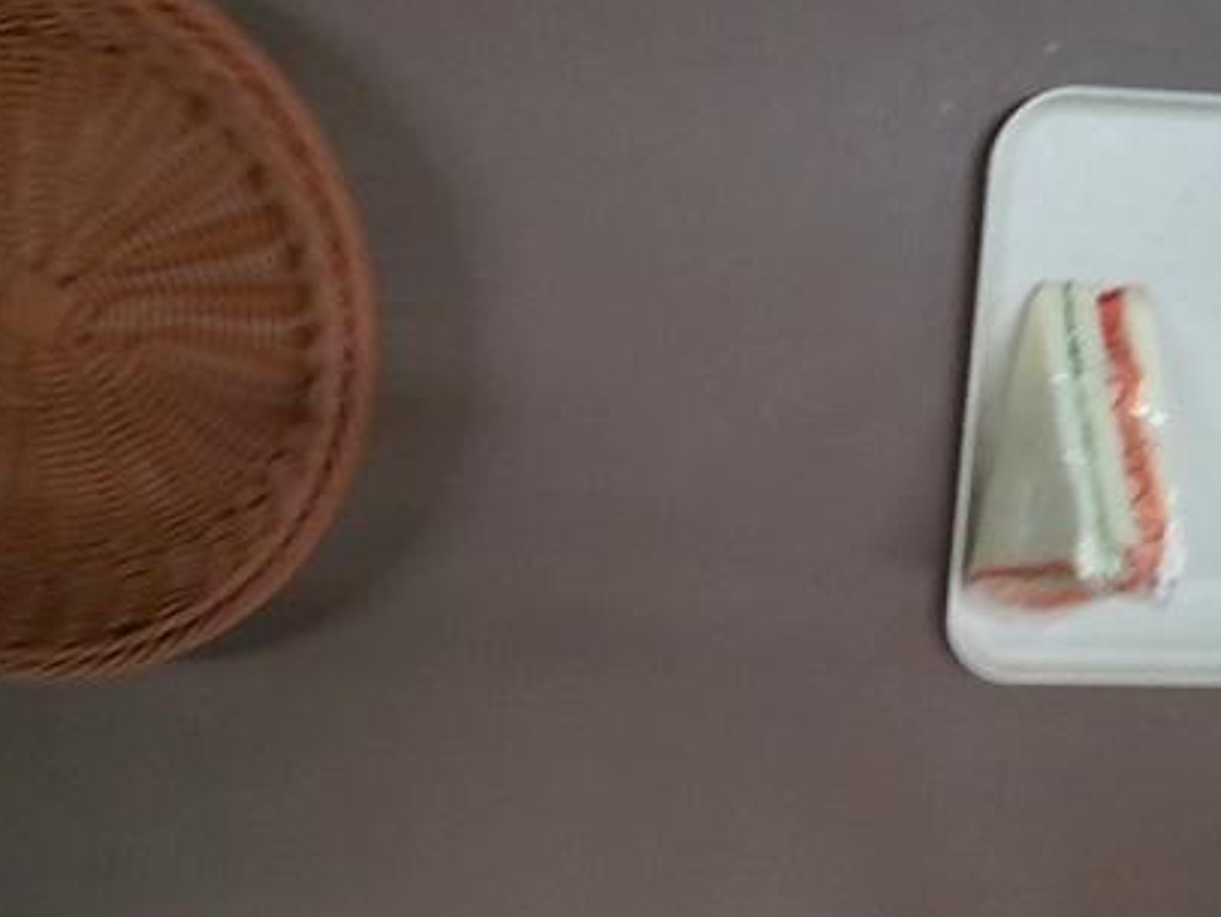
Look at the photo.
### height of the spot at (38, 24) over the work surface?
Approx. 25mm

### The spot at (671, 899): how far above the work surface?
Approx. 0mm

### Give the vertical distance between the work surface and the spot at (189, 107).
Approx. 18mm

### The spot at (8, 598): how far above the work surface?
Approx. 30mm

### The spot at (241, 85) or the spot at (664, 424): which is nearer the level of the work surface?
The spot at (664, 424)

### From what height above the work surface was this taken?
Approx. 520mm

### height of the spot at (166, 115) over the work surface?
Approx. 15mm

